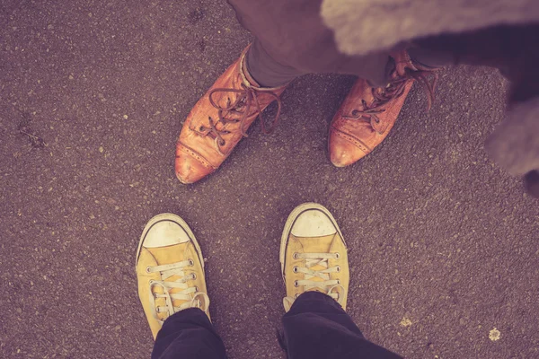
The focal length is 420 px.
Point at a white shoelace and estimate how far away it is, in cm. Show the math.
Pixel: (177, 284)
Opposite edges: (148, 267), (207, 310)
Size in the image = sqrt((207 - 148)^2 + (310 - 267)^2) = 73 px
Actual size: about 11.4 cm
Depth = focal length * actual size / size in the image = 420 * 11.4 / 73 = 65.6 cm
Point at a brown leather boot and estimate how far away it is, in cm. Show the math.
Pixel: (222, 120)
Opposite edges: (179, 178), (254, 81)
Size in the image = sqrt((254 - 179)^2 + (178 - 81)^2) = 123 px
Actual size: about 18.1 cm
Depth = focal length * actual size / size in the image = 420 * 18.1 / 123 = 61.8 cm
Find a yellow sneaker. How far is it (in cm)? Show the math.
Pixel: (169, 270)
Opposite edges: (154, 337), (167, 214)
Size in the image = sqrt((167 - 154)^2 + (337 - 214)^2) = 124 px
Actual size: about 19.4 cm
Depth = focal length * actual size / size in the image = 420 * 19.4 / 124 = 65.7 cm
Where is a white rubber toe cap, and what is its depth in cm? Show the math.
Pixel: (164, 234)
Opposite edges: (145, 237), (186, 232)
Size in the image = sqrt((186 - 145)^2 + (237 - 232)^2) = 41 px
Actual size: about 6.4 cm
Depth = focal length * actual size / size in the image = 420 * 6.4 / 41 = 65.6 cm
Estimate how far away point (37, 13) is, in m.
0.637
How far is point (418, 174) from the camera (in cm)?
66.2
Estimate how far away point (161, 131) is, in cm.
64.7
